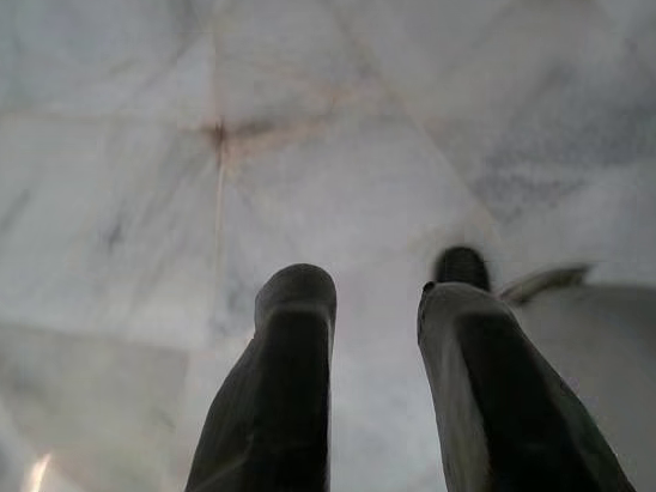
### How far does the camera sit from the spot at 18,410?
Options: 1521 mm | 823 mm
823 mm

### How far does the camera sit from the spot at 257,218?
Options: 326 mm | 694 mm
694 mm

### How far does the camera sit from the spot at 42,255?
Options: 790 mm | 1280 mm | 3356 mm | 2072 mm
790 mm

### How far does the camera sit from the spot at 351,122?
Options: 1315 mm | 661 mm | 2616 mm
661 mm

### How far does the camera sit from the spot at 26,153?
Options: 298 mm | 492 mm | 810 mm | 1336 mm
810 mm

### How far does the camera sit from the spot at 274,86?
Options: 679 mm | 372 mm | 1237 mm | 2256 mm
679 mm

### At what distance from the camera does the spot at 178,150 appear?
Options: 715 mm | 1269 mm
715 mm

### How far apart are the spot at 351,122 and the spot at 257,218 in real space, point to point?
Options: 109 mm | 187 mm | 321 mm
187 mm

